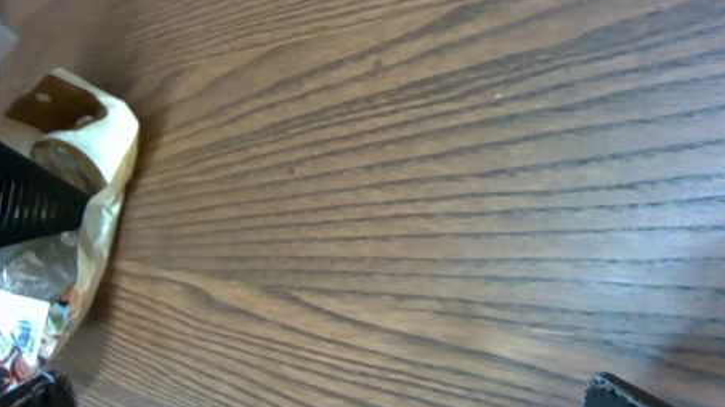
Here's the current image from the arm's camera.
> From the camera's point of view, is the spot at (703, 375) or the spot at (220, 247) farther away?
the spot at (220, 247)
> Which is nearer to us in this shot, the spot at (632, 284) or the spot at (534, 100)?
the spot at (632, 284)
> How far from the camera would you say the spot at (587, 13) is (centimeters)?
17.9cm
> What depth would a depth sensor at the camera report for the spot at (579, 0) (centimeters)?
18.1cm
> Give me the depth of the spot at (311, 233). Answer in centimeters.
23.2cm
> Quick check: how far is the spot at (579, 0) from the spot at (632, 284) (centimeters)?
9.6cm
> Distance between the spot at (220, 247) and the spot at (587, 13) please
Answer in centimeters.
19.1cm
